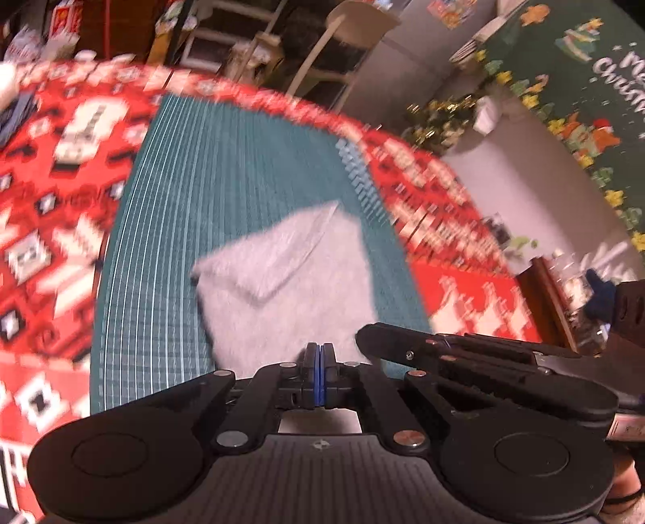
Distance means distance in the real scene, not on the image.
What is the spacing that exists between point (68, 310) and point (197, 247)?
4.33 inches

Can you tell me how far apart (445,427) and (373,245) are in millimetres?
271

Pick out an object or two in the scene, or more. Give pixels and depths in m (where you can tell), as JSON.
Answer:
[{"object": "table", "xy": [53, 169]}, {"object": "green mat", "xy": [193, 193], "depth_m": 0.240}, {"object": "grey garment", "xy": [290, 282], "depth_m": 0.195}]

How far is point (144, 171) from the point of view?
0.225 m

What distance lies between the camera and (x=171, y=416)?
0.207 ft

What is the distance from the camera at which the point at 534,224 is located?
106.0cm

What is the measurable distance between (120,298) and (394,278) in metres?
0.256

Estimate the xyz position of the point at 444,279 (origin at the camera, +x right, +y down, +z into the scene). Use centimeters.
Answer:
(15.8, -0.2, 36.4)

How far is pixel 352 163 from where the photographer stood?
0.406 metres

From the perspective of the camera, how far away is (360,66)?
3.348 feet

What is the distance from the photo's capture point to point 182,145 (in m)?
0.265

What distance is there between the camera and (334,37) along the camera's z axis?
760 millimetres

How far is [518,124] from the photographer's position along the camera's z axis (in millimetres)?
1066

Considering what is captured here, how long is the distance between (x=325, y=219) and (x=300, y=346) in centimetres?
11.0

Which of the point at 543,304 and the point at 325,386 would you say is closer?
the point at 325,386

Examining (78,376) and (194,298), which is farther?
(194,298)

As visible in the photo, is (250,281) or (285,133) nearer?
(250,281)

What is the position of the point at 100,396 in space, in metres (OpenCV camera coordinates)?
(-0.129, 0.067, 0.130)
